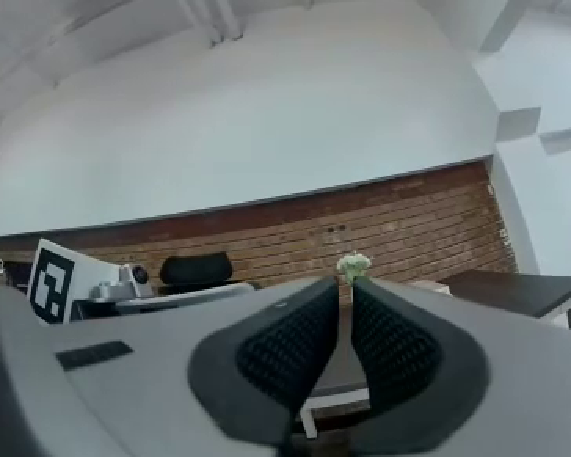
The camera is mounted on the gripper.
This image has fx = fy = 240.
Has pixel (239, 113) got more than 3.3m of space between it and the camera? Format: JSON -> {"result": false}
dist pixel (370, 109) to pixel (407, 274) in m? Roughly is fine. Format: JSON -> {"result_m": 1.1}
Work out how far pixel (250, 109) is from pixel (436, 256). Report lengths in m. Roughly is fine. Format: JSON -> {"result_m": 1.5}
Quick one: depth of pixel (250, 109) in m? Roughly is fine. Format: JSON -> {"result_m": 1.5}
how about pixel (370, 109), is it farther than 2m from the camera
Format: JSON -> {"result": false}
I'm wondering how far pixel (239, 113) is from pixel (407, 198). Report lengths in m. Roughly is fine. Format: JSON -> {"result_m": 1.2}
